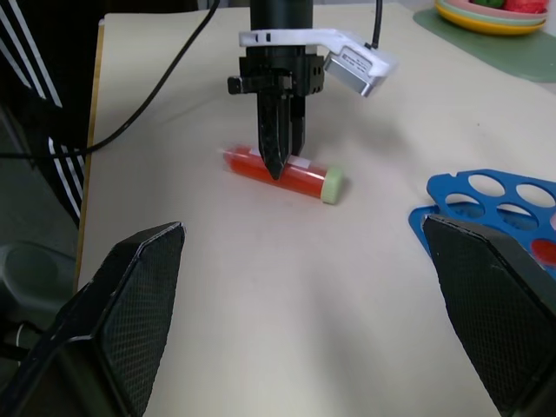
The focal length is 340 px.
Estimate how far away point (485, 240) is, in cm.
7.3
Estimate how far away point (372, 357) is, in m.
0.208
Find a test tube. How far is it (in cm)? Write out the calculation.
Position in the image: (307, 178)
Opposite edges: (225, 150), (340, 188)
Apparent size = sqrt((340 - 225)^2 + (188 - 150)^2) = 121 px
Real size: about 10.7 cm
Depth = focal length * real size / apparent size = 340 * 10.7 / 121 = 30.1 cm
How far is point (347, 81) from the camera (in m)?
0.242
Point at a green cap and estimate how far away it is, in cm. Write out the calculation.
Position in the image: (334, 175)
Opposite edges: (327, 202), (336, 168)
Apparent size = sqrt((336 - 327)^2 + (202 - 168)^2) = 35 px
Real size: about 3.1 cm
Depth = focal length * real size / apparent size = 340 * 3.1 / 35 = 30.1 cm
